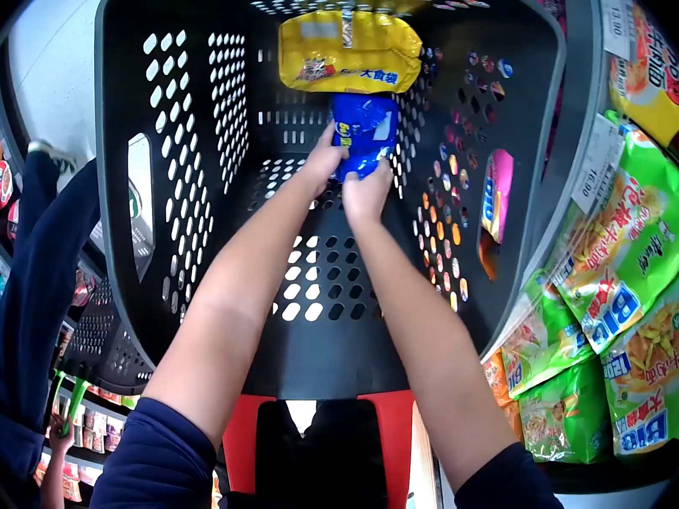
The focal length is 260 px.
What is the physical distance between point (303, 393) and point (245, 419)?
3.35 inches

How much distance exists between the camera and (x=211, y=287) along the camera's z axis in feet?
0.705

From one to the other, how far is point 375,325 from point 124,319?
0.318m

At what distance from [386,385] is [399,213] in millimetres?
318

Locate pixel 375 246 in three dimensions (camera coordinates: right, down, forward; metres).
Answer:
(0.048, -0.010, 0.344)

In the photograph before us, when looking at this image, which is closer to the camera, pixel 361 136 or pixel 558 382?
pixel 558 382

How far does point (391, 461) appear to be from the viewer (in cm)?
25.4

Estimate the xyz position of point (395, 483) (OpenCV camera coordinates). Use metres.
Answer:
(0.077, 0.302, 0.239)

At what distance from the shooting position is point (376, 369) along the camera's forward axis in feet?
1.072

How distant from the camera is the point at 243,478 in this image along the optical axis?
0.219 meters

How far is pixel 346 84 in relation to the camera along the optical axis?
0.377m

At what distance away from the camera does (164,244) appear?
0.243 m

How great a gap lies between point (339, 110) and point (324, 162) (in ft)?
0.382

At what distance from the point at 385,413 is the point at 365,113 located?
45.3cm

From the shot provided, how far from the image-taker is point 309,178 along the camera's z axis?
1.191ft

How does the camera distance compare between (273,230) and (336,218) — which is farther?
(336,218)

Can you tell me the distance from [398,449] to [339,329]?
0.625ft

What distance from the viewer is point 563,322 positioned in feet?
0.738

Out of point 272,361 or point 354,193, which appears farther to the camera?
point 354,193

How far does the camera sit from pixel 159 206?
0.221 meters

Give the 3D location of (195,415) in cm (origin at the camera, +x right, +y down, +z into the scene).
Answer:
(-10.2, 11.3, 13.7)
